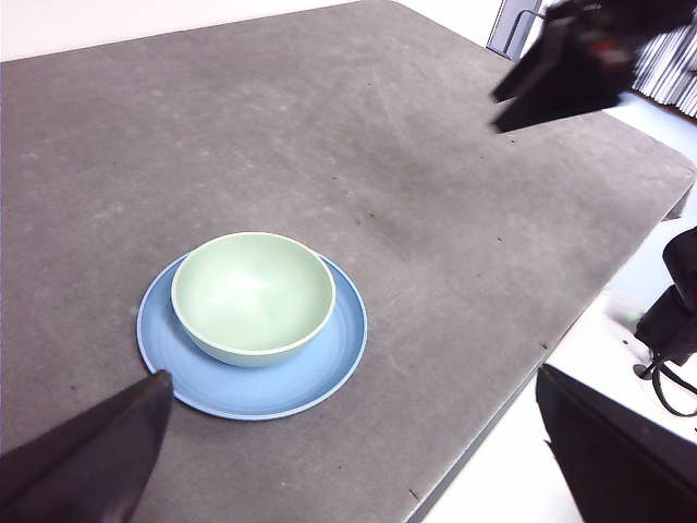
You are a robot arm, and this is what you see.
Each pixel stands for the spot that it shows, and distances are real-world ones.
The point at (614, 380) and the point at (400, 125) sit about 47.6 cm from each other.
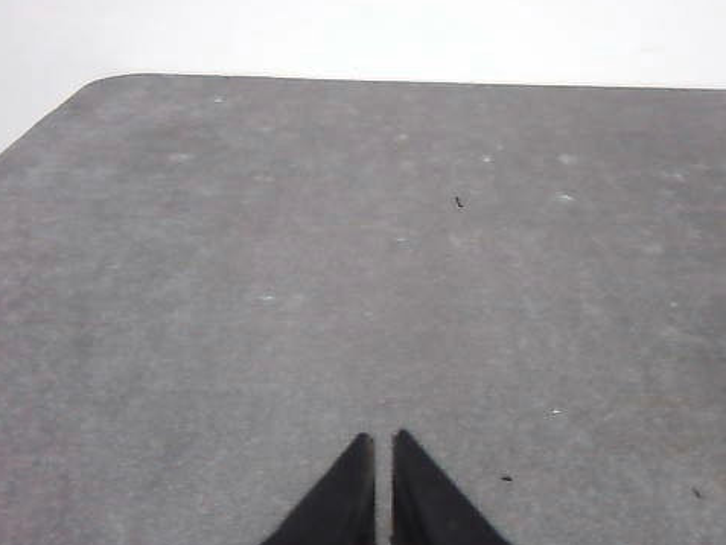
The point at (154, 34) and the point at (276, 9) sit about 12.2 cm from each other.
